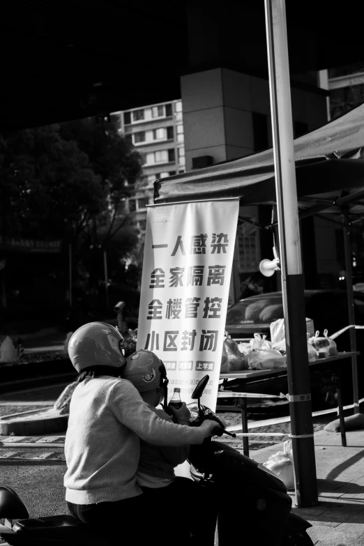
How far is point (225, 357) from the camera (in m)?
5.809
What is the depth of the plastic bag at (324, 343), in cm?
653.7
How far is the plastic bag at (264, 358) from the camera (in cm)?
603.1
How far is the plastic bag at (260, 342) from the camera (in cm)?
646.5
